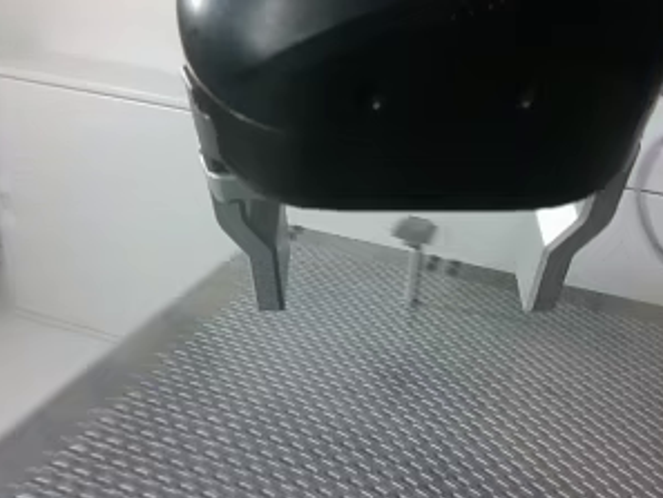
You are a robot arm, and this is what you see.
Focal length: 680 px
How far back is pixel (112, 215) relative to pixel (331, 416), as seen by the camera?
About 1.13 m.
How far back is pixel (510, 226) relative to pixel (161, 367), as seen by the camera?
About 0.67 m.
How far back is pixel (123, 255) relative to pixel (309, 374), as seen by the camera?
About 1.11 m.
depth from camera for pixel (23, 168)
About 1.80 m.
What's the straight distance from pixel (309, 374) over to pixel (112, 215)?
About 1.22 m.
